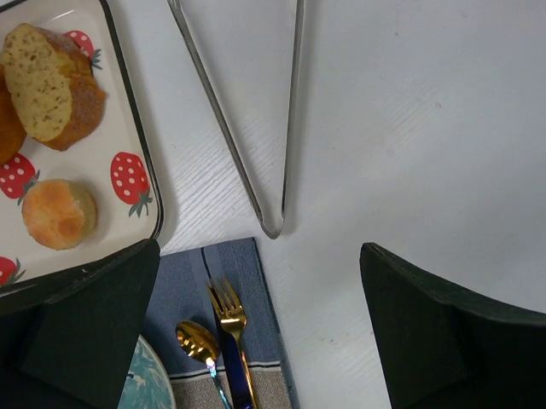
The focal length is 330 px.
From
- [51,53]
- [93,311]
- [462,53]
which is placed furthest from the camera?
[51,53]

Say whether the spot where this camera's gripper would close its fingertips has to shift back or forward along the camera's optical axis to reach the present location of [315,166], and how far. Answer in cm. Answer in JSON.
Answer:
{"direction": "forward", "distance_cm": 14.0}

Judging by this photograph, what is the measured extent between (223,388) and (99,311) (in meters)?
0.25

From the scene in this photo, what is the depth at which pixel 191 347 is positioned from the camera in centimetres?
29.8

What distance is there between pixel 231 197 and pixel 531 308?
0.863 feet

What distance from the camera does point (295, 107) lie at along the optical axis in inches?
11.39

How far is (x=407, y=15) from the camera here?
26.9 centimetres

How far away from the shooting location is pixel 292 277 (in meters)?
0.30

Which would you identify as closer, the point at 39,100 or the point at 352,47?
the point at 352,47

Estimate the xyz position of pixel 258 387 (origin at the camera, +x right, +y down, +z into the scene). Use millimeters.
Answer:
(-10, 164, 304)

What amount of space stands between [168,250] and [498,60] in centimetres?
32.3

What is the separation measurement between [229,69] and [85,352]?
0.864 feet

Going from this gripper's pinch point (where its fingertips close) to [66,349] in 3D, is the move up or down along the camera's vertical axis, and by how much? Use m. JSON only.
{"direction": "down", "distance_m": 0.019}

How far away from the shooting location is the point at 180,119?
308 millimetres

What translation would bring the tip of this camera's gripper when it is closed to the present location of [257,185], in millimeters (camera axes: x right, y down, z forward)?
(-6, -39, 150)

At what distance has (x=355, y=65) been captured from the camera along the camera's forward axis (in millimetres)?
278

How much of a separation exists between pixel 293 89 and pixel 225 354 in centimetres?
24.7

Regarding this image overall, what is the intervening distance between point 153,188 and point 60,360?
0.23 metres

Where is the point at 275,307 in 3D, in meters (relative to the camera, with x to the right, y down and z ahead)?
(0.006, 0.088, 0.302)

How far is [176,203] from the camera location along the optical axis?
0.31m

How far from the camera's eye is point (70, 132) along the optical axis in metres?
0.31

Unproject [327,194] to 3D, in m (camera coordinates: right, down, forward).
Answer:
(0.050, -0.013, 0.289)

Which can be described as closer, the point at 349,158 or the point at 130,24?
the point at 349,158

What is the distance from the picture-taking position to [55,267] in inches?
13.25

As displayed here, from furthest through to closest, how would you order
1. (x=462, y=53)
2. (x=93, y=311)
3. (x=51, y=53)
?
(x=51, y=53) > (x=462, y=53) > (x=93, y=311)

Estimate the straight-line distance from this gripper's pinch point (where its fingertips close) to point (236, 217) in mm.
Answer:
157

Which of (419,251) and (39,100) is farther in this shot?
(39,100)
